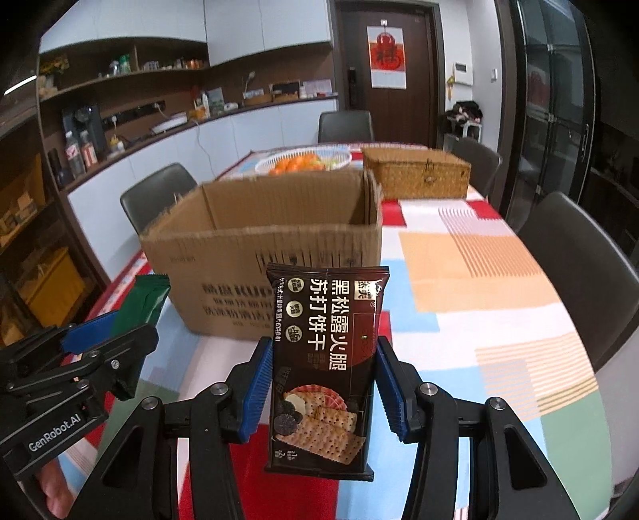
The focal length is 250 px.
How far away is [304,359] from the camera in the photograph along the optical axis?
0.11 metres

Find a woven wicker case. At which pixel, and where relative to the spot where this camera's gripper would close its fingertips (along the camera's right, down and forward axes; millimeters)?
(415, 172), offset (203, -263, 352)

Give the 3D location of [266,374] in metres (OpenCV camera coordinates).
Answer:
(-0.024, 0.042, 0.096)

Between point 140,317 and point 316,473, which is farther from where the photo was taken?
point 140,317

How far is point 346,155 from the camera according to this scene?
2.016 feet

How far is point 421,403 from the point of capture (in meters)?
0.07

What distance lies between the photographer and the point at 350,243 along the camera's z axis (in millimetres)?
167

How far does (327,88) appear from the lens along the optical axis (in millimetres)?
1620

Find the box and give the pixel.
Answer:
(264,264)

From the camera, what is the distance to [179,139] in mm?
1112

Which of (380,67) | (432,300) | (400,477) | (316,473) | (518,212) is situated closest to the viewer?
(316,473)

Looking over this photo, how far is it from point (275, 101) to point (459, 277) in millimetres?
2004

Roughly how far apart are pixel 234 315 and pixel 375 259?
15.8cm

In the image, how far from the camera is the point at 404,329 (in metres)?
0.28

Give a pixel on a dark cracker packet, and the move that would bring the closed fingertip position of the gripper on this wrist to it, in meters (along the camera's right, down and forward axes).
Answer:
(324, 360), offset (0.000, 0.002, -0.022)

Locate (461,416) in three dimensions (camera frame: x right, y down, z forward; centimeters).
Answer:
(4.7, 4.8, 6.4)

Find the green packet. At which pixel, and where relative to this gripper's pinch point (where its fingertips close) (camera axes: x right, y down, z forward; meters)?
(142, 302), offset (-0.119, -0.019, 0.000)

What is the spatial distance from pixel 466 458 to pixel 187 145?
171.4 centimetres

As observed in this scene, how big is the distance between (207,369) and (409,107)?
2.49 metres

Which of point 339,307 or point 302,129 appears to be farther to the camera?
point 302,129

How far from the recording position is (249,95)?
1.66 meters
